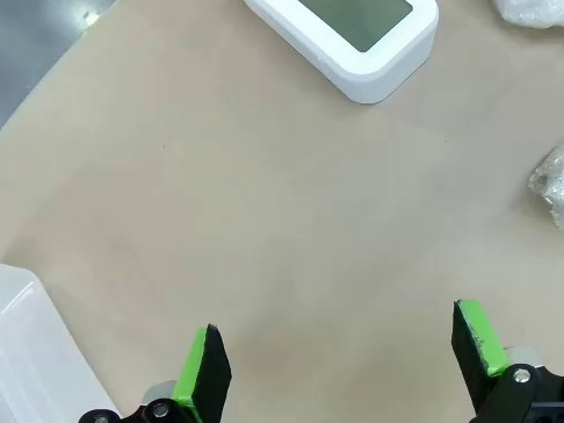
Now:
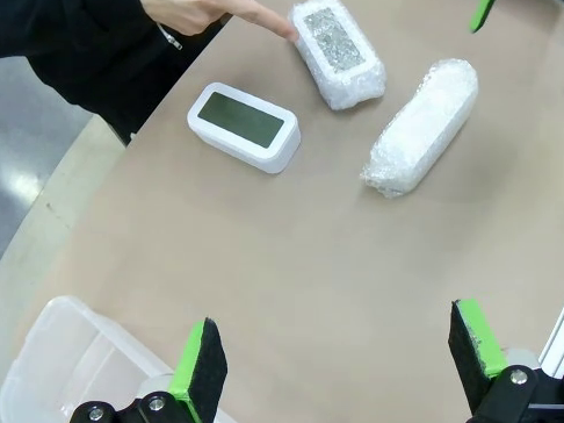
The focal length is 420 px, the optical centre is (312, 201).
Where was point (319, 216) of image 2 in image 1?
[426, 215]
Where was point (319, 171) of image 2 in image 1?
[450, 126]
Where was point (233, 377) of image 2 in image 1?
out of view
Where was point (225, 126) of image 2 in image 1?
out of view
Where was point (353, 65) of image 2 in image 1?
out of view
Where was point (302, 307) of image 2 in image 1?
[340, 370]
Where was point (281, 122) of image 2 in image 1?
[407, 9]
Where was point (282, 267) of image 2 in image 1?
[327, 289]
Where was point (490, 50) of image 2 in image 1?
out of view
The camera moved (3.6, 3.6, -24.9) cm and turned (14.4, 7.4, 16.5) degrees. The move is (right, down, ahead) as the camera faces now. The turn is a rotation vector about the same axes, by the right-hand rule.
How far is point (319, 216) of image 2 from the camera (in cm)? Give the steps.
In image 1: (426, 215)
Lens distortion: small
Without the rotation = (426, 215) rotated by (-14.4, -7.4, -16.5) degrees = (387, 295)
Parallax in y = 295 - 216 = 79 px
Pixels from centre = 295 - 201 = 94 px
Depth = (focal length * move down - pixels from centre * move ahead) / parallax = (420 * 3.6 - 94 * (-24.9)) / 79 = (1512 - (-2340.6)) / 79 = 3852.6 / 79 = 48.8 cm
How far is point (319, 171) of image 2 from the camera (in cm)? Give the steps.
In image 1: (450, 126)
Lens distortion: too large to triangulate
Estimated depth ≈ 50.8 cm
